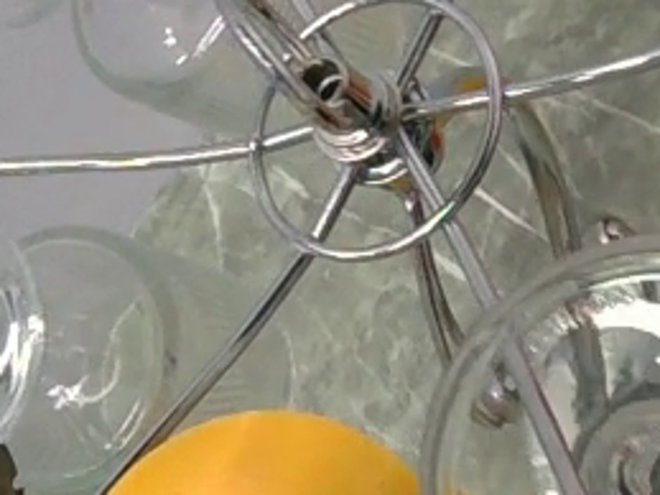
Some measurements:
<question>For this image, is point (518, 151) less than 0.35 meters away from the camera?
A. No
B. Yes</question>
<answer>A. No</answer>
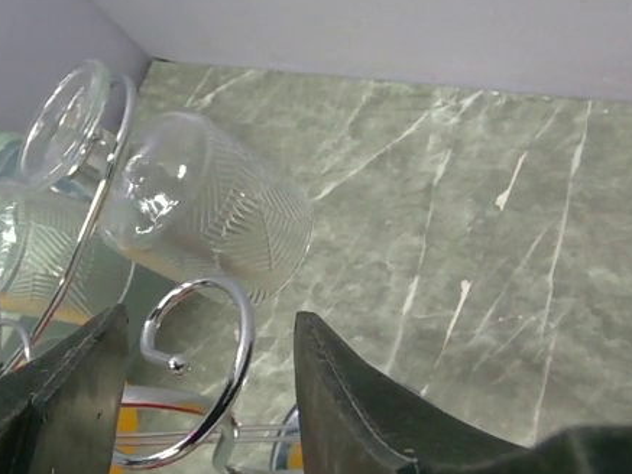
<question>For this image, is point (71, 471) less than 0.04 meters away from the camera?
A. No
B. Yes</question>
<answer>A. No</answer>
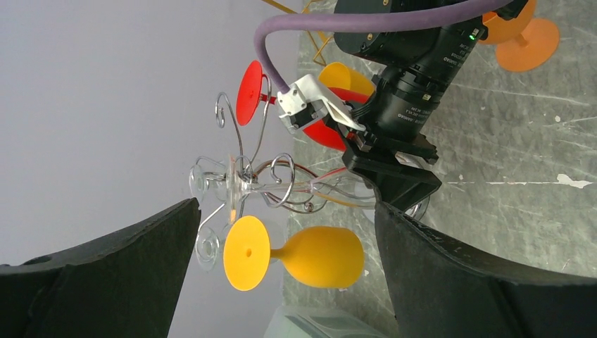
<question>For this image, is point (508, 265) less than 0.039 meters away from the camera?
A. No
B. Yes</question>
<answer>A. No</answer>
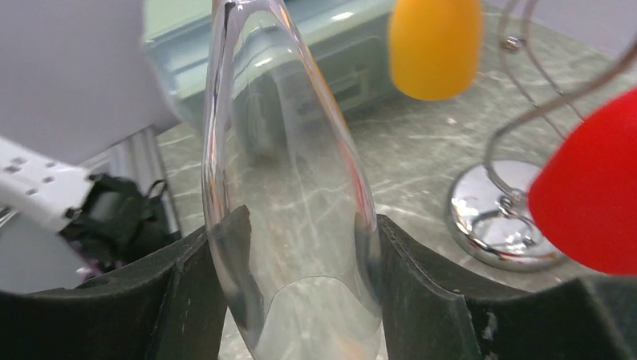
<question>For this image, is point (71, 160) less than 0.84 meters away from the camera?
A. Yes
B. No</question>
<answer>A. Yes</answer>
